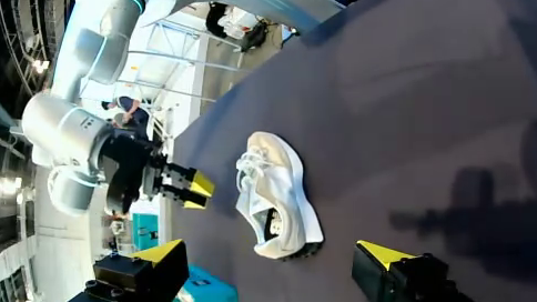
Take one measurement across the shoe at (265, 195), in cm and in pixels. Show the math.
Actual span ≈ 13.2 cm
Opposite edges: (236, 205), (302, 185)
Span in pixels = √((302 - 236)² + (205 - 185)²) = 69 px
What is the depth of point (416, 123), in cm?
30.7
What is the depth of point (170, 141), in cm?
351.9
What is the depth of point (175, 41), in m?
3.095
